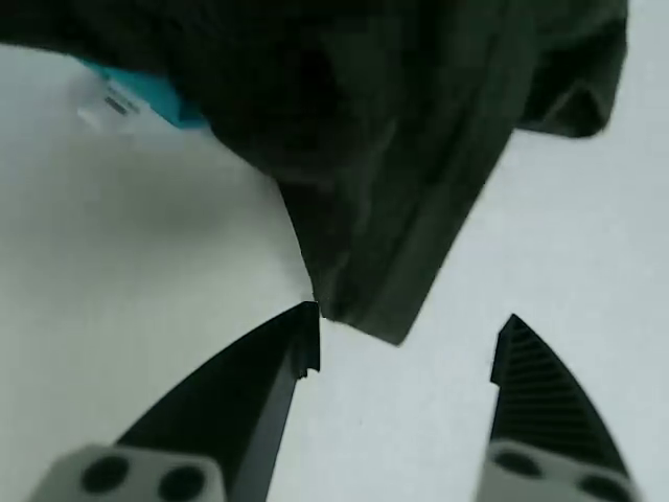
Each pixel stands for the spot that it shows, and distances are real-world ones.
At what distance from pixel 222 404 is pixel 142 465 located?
0.069ft

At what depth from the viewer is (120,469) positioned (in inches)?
2.85

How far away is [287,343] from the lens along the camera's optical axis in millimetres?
115

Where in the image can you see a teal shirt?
[147,88]

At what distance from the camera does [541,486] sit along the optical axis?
0.070 meters

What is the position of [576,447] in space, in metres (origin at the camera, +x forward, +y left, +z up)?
(0.080, -0.039, -0.033)

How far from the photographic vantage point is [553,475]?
0.073m

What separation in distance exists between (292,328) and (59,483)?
0.062m

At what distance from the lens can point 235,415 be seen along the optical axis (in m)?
0.089

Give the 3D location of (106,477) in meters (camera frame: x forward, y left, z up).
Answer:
(0.071, 0.036, -0.034)

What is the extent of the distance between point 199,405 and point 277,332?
32 millimetres

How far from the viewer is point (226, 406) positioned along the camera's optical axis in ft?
0.300

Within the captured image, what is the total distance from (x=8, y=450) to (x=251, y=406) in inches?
5.22

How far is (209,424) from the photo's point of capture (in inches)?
3.41

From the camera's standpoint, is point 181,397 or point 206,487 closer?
point 206,487

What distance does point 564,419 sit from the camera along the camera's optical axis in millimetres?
87
